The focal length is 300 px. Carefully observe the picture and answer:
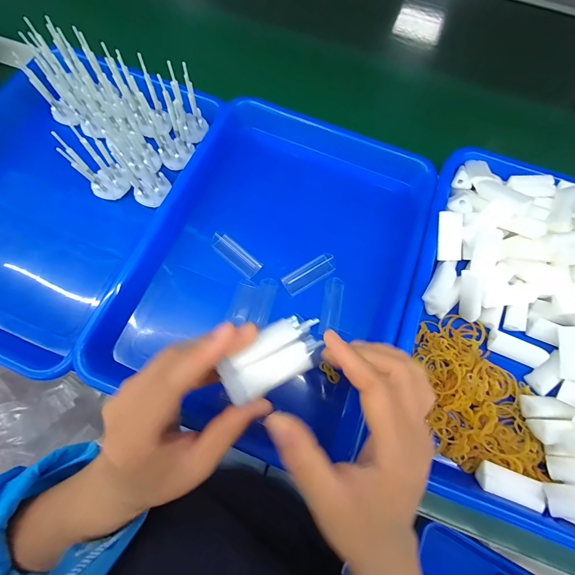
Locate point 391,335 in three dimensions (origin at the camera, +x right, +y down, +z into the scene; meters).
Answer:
(0.091, 0.042, 0.260)

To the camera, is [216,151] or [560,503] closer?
[560,503]

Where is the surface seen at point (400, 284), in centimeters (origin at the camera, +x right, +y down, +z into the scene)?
(10.7, -0.3, 27.8)

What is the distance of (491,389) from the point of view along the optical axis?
0.852 ft

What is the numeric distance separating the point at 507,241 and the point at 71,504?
41.3 centimetres

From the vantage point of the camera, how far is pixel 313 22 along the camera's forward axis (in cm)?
188.6

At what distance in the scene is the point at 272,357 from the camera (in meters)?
0.186

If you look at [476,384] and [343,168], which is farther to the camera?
[343,168]

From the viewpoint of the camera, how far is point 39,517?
212 millimetres

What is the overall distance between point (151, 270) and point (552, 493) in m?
0.378

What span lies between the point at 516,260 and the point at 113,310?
370 millimetres

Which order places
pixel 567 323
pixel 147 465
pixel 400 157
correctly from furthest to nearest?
pixel 400 157 > pixel 567 323 > pixel 147 465

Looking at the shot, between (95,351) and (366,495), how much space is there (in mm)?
230

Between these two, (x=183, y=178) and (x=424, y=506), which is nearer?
(x=424, y=506)

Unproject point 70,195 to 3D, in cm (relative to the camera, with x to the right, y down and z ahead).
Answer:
(-23.4, -10.0, 31.8)

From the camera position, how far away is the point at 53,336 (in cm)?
26.3

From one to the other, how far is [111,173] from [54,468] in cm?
28.2

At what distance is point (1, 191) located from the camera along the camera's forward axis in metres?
0.328

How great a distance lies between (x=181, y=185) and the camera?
0.298 metres

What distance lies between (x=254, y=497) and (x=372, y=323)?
214 mm

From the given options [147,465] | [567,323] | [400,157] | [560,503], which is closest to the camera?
[147,465]

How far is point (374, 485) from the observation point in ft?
0.503

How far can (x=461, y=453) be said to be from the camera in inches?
9.47
